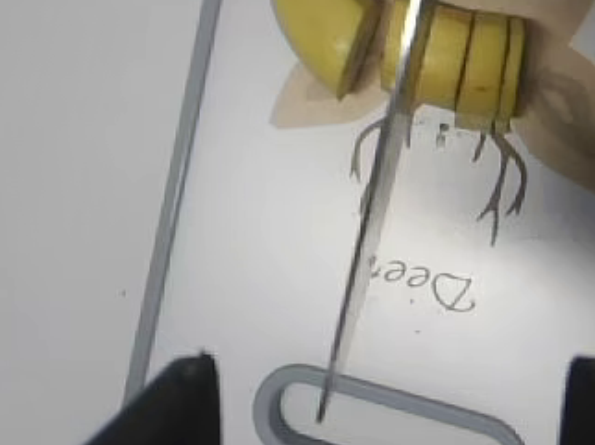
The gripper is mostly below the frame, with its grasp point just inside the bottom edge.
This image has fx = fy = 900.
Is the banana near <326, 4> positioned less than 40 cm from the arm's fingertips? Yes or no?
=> Yes
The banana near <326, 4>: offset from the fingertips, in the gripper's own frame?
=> Left 2.0 cm / up 2.0 cm / forward 22.1 cm
